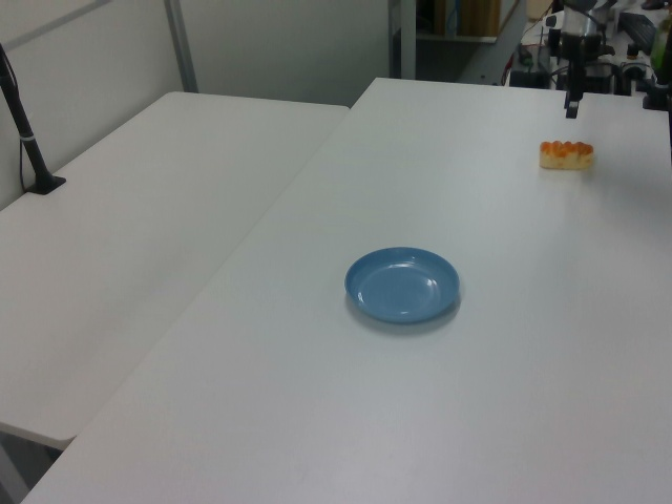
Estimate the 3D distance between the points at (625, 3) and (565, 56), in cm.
15.9
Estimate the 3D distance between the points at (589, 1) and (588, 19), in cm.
12.8
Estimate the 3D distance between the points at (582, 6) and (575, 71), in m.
0.154
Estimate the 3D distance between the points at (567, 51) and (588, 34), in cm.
5.0
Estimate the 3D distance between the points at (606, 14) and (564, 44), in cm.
9.3
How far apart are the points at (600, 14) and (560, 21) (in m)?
0.079
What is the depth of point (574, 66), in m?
1.305
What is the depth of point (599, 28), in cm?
126.6
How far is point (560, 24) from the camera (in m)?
1.305
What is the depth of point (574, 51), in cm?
129.5
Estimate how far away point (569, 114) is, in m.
1.328
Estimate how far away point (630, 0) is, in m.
1.171
